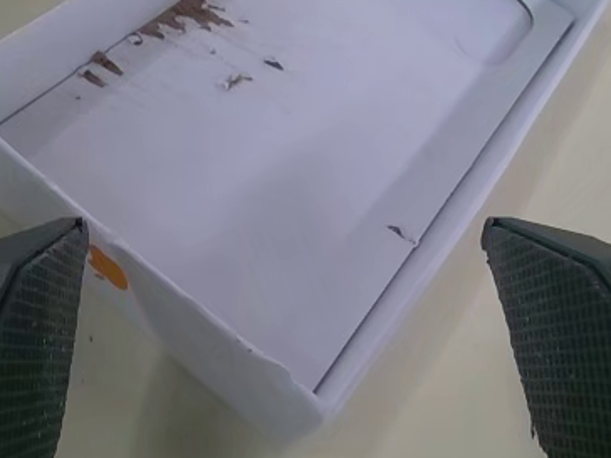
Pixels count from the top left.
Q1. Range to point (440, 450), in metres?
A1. It's about 0.141 m away.

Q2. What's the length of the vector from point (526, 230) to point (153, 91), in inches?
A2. 4.2 in or so.

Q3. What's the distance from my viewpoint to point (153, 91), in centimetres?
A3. That's 16.7 cm.

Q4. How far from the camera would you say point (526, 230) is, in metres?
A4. 0.097 m or so.

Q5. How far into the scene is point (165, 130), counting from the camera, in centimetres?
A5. Maybe 16.1 cm.

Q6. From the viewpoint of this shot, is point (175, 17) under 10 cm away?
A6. no

